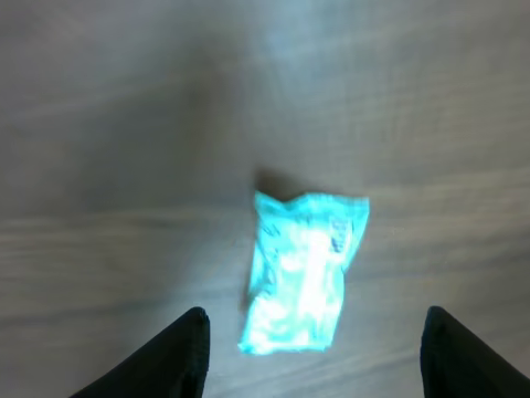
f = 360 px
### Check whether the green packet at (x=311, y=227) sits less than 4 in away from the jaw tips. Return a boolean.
false

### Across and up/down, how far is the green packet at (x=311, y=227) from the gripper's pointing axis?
right 0.1 in, down 2.1 in

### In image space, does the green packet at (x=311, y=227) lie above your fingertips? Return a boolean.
true

